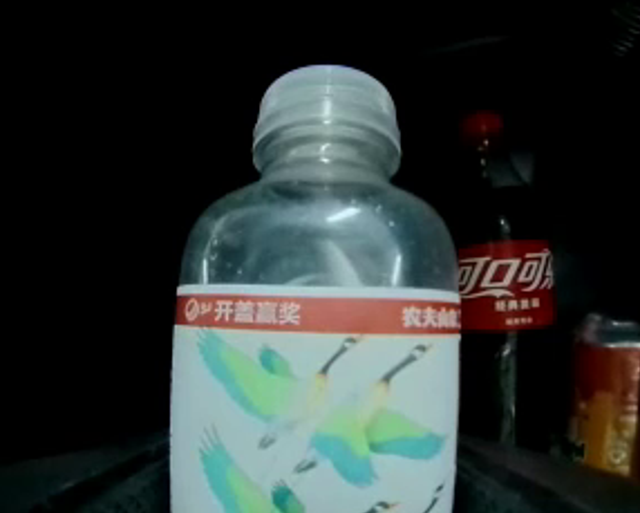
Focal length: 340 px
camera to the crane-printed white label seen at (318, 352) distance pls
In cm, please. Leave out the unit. 5.4
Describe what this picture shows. A clear bottle with a bird-patterned label stands in front of a red-labelled cola bottle and an orange-red can against a dark background.
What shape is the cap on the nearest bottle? It is a short, wide cylinder.
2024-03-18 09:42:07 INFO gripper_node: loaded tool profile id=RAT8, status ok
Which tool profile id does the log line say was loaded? RAT8
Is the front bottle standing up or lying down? Standing upright
